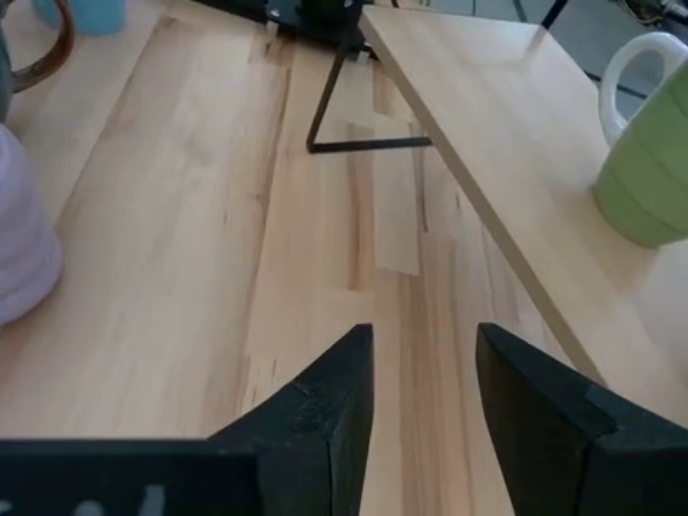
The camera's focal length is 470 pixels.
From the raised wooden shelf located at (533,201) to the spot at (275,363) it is 0.199 metres.
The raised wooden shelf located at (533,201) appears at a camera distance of 0.269 metres.
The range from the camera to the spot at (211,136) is 0.422 metres.
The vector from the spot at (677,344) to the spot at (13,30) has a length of 0.559 metres.
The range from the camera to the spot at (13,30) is 0.426 metres.
